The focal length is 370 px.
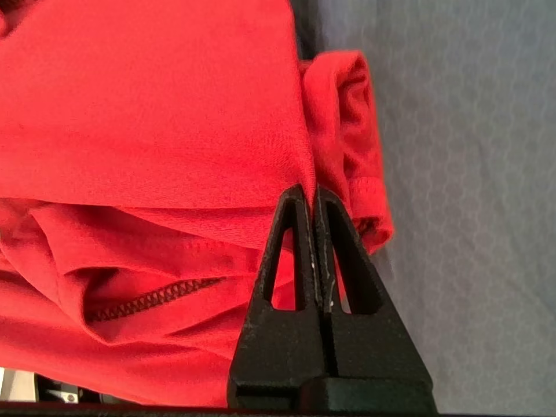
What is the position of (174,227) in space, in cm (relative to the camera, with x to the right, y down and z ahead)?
(-4.0, 0.7, 14.5)

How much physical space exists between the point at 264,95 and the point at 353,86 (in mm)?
31

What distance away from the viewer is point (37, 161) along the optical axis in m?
0.15

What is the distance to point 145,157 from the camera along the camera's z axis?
0.474ft

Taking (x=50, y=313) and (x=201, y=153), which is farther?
(x=50, y=313)

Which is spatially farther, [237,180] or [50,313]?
[50,313]

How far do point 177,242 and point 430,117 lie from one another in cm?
11.5

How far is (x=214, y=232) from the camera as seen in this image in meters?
0.14

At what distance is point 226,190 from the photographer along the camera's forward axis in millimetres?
138

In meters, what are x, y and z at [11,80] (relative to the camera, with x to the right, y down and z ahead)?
(-0.110, -0.053, 0.152)

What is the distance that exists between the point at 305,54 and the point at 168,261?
10.1 centimetres

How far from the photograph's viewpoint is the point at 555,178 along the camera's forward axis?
14.4 cm

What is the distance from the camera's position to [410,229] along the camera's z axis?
15.6 cm

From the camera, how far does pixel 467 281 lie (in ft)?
0.51

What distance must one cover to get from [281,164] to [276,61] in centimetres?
3.6

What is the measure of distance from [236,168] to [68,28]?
0.09 m

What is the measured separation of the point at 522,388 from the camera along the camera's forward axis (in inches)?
6.42

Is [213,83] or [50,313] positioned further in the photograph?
[50,313]

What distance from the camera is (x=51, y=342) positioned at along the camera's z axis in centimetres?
17.3

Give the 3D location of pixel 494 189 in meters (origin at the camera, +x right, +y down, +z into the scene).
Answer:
(0.087, -0.008, 0.149)

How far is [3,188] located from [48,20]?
0.07m
